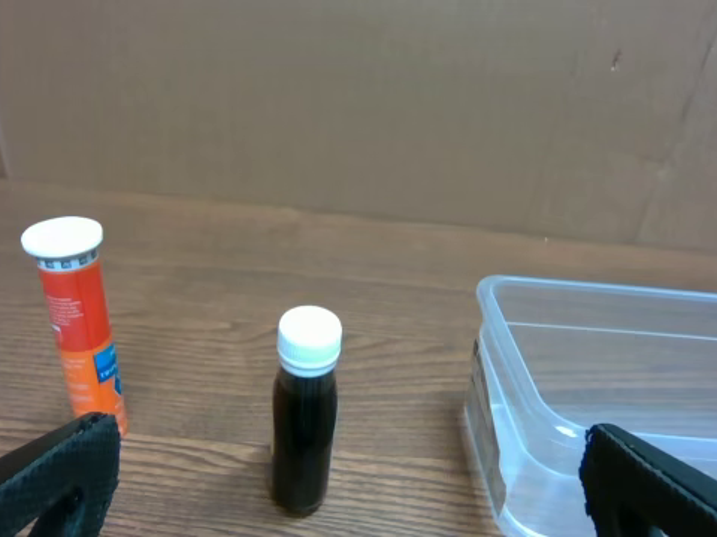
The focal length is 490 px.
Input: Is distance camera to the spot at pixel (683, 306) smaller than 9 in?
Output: No
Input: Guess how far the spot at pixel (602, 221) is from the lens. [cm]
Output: Roughly 63 cm.
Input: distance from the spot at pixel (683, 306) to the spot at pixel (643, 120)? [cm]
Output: The distance is about 35 cm.
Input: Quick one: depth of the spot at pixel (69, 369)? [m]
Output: Its depth is about 0.25 m.
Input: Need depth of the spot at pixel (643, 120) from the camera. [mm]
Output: 570 mm or so.
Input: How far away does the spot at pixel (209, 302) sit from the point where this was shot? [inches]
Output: The spot at pixel (209, 302) sits about 17 in away.
